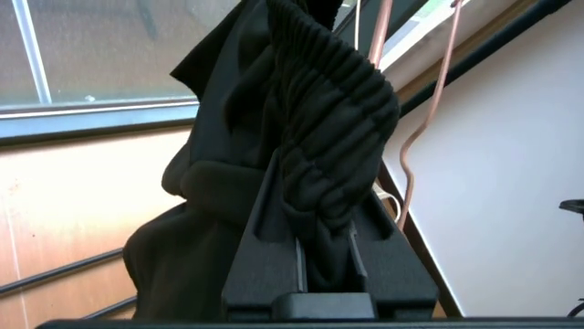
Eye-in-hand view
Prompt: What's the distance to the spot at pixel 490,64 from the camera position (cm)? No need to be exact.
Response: Roughly 128 cm.

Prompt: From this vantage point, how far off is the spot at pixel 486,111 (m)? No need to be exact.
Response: Roughly 1.34 m.

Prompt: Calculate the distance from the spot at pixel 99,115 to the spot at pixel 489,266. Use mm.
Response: Roughly 1842 mm.

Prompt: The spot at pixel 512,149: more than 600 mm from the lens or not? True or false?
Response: True.

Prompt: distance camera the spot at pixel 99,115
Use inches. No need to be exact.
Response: Roughly 42 in.

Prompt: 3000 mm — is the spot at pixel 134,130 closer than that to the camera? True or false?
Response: True.

